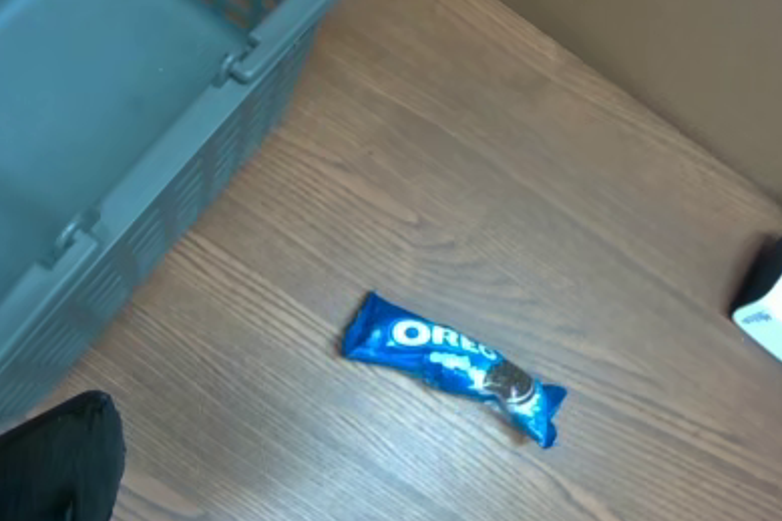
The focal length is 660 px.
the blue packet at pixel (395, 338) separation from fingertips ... 16.9 inches
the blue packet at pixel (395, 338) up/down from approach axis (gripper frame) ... down: 9.9 inches
